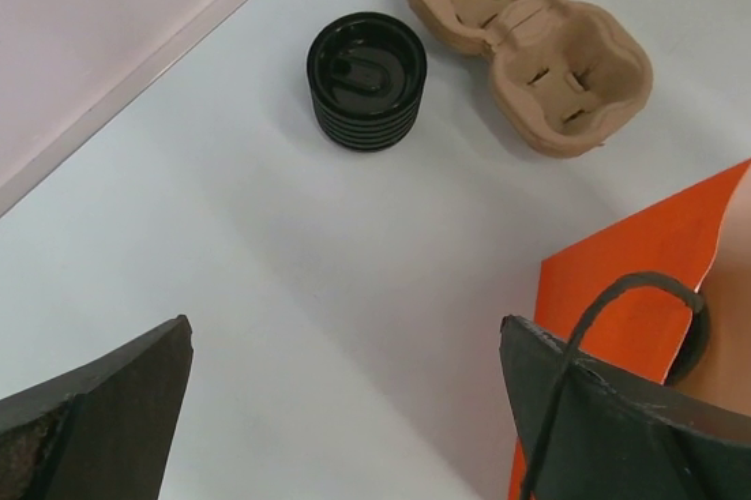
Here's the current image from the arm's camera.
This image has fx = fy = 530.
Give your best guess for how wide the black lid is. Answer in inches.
3 in
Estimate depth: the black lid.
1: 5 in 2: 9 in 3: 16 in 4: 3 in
3
